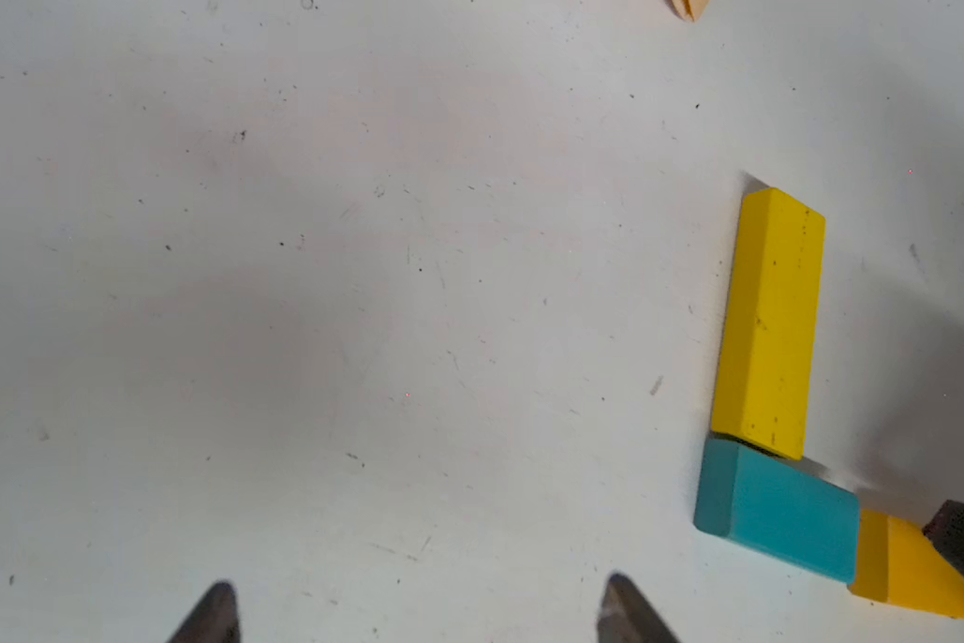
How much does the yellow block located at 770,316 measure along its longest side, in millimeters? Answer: 90 mm
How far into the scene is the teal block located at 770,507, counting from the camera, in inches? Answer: 8.3 in
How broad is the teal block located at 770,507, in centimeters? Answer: 2.9 cm
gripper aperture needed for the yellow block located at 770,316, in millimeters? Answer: 34 mm
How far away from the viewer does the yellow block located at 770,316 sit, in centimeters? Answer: 22.9 cm
